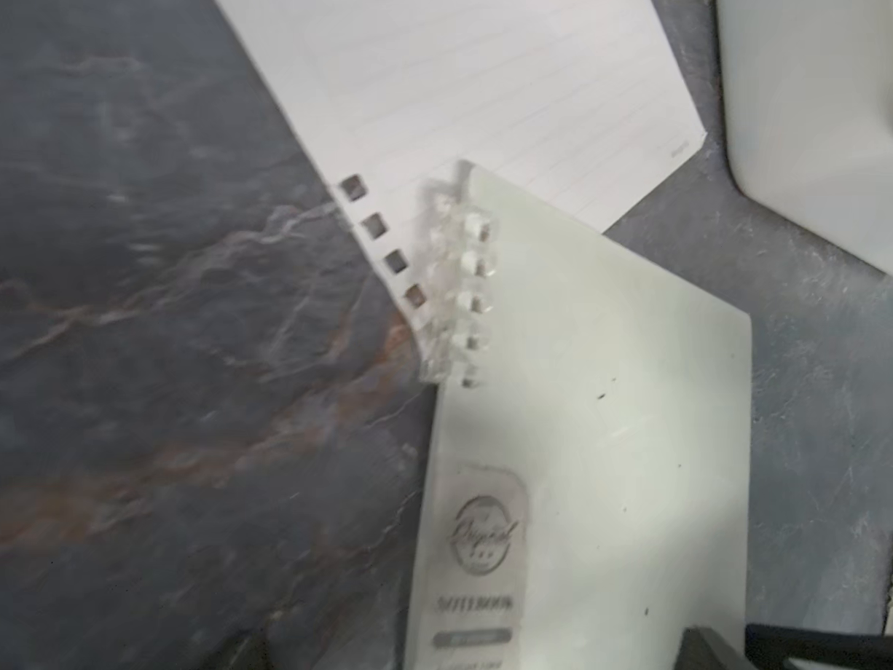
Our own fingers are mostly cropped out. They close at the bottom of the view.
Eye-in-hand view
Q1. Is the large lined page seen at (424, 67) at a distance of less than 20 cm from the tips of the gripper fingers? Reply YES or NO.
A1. YES.

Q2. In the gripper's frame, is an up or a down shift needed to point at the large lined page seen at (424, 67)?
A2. Up.

